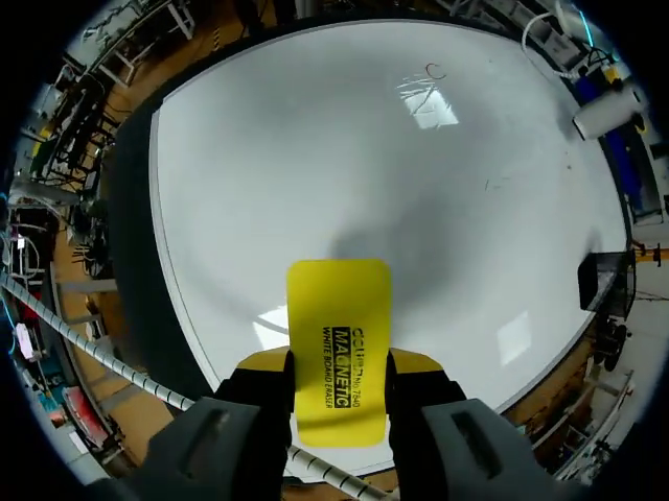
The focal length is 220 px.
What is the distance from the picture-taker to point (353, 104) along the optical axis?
183 millimetres

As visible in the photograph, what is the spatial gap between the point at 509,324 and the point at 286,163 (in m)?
0.27

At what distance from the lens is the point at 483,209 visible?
0.18 metres

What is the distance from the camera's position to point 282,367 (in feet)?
0.25

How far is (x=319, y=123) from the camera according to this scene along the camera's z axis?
0.18 meters

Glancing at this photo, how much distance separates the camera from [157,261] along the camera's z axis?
181 mm

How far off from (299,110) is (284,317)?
0.20m

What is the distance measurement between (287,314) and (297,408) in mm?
47

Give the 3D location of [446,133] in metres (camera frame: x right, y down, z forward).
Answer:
(0.109, -0.125, 0.180)

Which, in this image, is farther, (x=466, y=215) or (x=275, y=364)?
(x=466, y=215)

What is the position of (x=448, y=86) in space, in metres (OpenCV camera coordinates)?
(0.131, -0.205, 0.182)

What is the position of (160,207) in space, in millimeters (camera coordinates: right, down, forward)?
(-203, -55, 183)

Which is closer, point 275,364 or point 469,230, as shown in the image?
point 275,364

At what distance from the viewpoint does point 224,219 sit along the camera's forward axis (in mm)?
180

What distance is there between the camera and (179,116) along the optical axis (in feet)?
0.61

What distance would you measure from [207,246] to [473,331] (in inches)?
10.34

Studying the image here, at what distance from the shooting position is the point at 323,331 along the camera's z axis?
91 millimetres

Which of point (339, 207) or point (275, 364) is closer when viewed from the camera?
point (275, 364)

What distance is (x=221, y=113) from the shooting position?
186 mm

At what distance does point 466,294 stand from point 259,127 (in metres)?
0.26

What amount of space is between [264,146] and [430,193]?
0.16m
